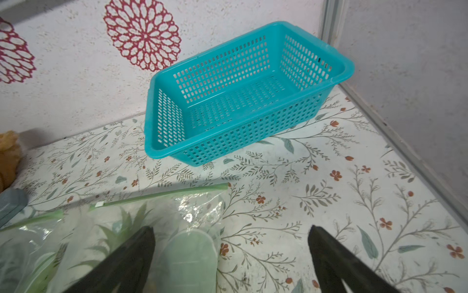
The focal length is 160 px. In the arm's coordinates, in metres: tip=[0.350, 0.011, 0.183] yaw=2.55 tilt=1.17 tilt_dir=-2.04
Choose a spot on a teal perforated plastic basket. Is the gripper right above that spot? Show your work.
Teal perforated plastic basket: pixel (257, 84)
Going straight down, the gripper lands at: (267, 266)
Offset right in the picture ≈ 0.024 m (as if seen from straight overhead; perspective puts the point's pixel left of the landing spot)
Offset up in the picture ≈ 0.386 m
Picture right, in the arm's axes = (cos(yaw), sin(yaw)) = (cos(2.55), sin(2.55)) = (-0.830, 0.558)
Picture up, in the arm's axes = (-sin(yaw), cos(yaw)) = (-0.558, -0.830)
Move = offset right × picture right + offset up × picture up = 0.024 × (-0.830, 0.558) + 0.386 × (-0.558, -0.830) = (-0.235, -0.307) m
New position = tip + move = (0.350, 0.011) + (-0.235, -0.307) = (0.115, -0.296) m
Distance to move = √((-0.235)² + (-0.307)²) = 0.387 m
Lined up (within 0.02 m)? 0.387 ≥ 0.02, so no
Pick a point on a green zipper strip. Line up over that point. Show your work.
Green zipper strip: pixel (223, 186)
Going straight down, the gripper lands at: (267, 266)
Offset right in the picture ≈ -0.054 m
Offset up in the picture ≈ 0.098 m
Picture right, in the arm's axes = (cos(yaw), sin(yaw)) = (cos(2.55), sin(2.55)) = (-0.830, 0.558)
Picture up, in the arm's axes = (-sin(yaw), cos(yaw)) = (-0.558, -0.830)
Move = offset right × picture right + offset up × picture up = -0.054 × (-0.830, 0.558) + 0.098 × (-0.558, -0.830) = (-0.010, -0.111) m
New position = tip + move = (0.350, 0.011) + (-0.010, -0.111) = (0.340, -0.100) m
Distance to move = √((-0.010)² + (-0.111)²) = 0.111 m
Lined up before moving (within 0.02 m)? 0.111 ≥ 0.02, so no
